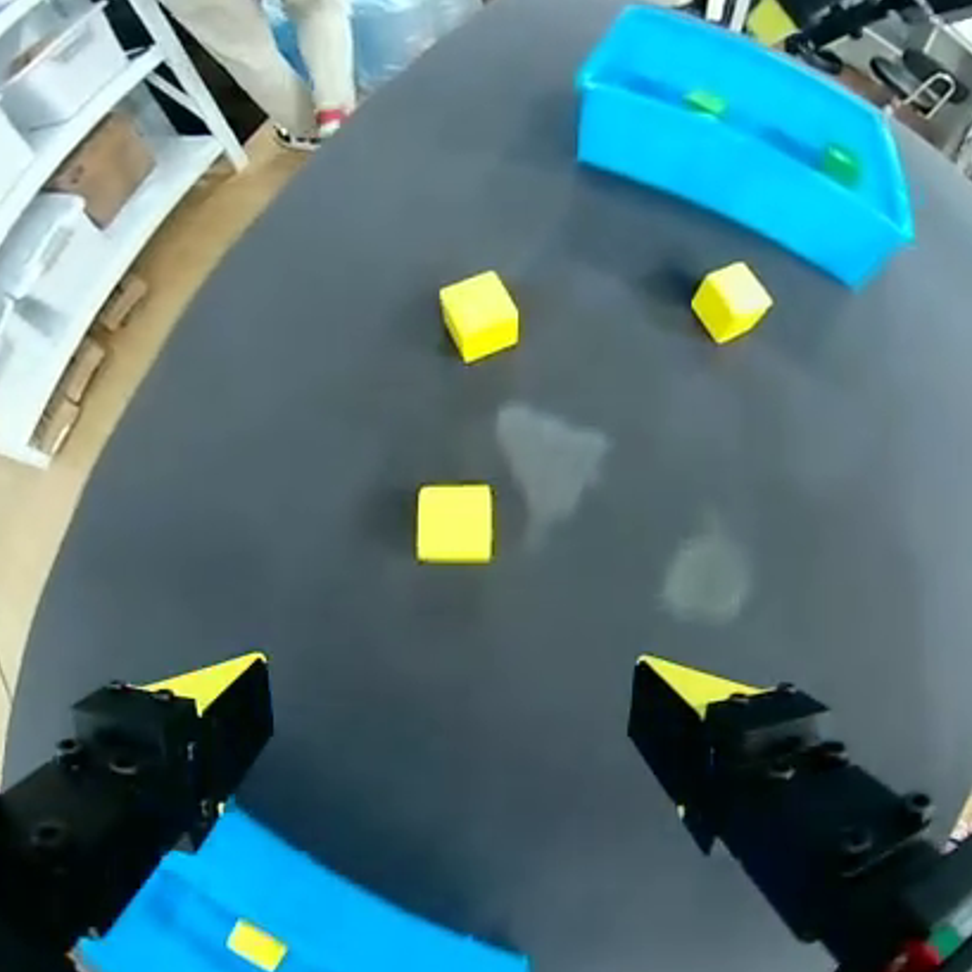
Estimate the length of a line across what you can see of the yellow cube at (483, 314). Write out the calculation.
Actual size ≈ 3.4 cm
Edges: (447, 329), (511, 303)
Size in pixels = √((511 - 447)² + (329 - 303)²) = 69 px
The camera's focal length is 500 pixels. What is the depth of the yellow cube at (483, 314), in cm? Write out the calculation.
Distance from the camera = focal length × actual size / size in pixels = 500 × 3.4 / 69 = 24.6 cm
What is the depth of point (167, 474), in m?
0.27
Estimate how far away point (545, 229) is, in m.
0.28
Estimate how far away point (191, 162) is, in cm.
113.1
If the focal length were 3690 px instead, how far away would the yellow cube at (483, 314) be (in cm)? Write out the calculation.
Distance from the camera = focal length × actual size / size in pixels = 3690 × 3.4 / 69 = 181.8 cm
